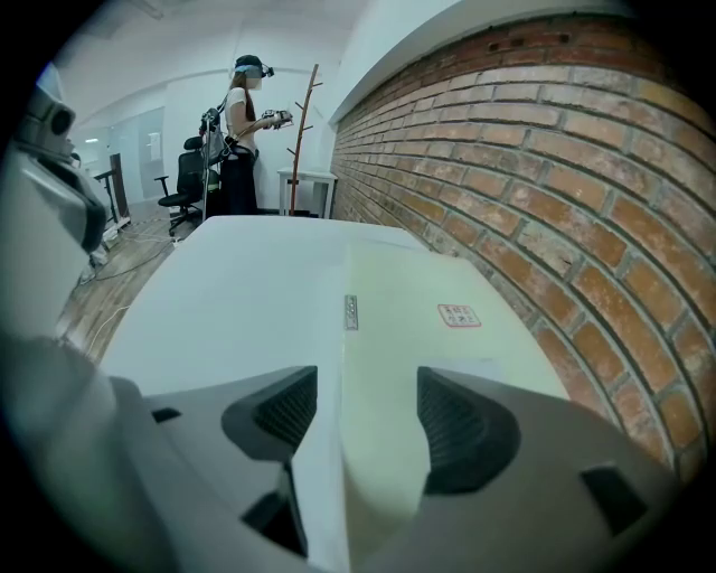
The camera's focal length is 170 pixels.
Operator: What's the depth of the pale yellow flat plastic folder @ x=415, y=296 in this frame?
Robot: approximately 14.2 cm
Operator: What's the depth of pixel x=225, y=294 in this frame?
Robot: approximately 18.4 cm
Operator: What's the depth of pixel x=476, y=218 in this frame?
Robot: approximately 32.2 cm
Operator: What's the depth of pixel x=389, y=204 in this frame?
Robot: approximately 67.0 cm
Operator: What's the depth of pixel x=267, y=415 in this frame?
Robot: approximately 4.5 cm
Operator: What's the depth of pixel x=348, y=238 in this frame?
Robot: approximately 39.7 cm
